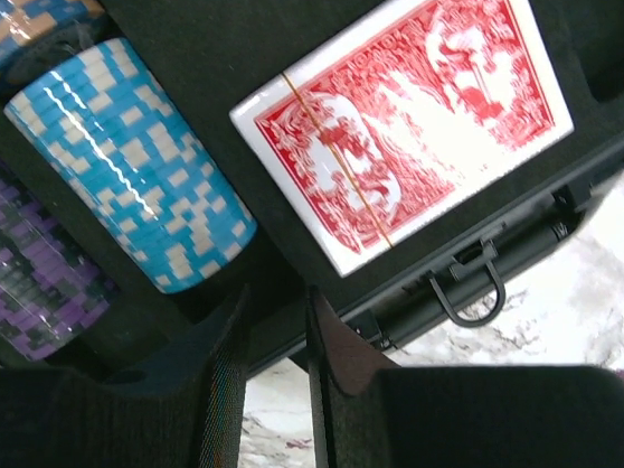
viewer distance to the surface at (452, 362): 24 cm
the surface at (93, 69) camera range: 11 cm
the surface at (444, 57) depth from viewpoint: 13 cm
